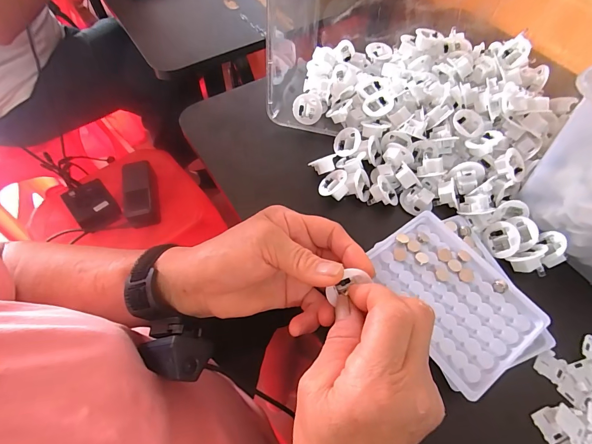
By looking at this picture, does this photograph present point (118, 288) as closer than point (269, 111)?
Yes

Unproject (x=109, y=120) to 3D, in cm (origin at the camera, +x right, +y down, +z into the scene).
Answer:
(-70.6, -38.4, 124.5)

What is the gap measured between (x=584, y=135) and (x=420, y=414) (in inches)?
11.87

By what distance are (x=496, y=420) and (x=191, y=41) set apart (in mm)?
722

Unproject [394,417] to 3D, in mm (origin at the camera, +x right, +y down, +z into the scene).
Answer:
(47, 94, 159)

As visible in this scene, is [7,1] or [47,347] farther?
[7,1]

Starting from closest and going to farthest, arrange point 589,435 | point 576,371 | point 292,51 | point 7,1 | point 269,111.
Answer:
point 589,435 → point 576,371 → point 269,111 → point 292,51 → point 7,1

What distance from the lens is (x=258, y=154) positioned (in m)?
0.38

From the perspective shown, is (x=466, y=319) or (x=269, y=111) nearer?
(x=466, y=319)

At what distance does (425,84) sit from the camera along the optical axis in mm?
360

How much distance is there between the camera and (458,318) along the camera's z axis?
10.38 inches

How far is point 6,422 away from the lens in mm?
154

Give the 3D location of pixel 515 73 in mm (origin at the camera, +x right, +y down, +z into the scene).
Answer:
(237, -160, 355)

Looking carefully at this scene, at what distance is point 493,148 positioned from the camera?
33.4cm

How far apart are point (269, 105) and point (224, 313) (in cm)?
23.9

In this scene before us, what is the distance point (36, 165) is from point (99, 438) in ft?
2.66

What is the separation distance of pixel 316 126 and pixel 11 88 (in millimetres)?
636

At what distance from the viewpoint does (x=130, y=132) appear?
1.31 metres

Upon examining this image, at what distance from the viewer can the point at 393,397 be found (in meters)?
0.16

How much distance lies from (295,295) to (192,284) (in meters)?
0.08

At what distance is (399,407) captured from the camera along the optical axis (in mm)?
159

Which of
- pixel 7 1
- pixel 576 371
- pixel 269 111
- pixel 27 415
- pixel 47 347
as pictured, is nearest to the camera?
pixel 27 415

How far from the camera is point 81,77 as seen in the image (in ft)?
2.51
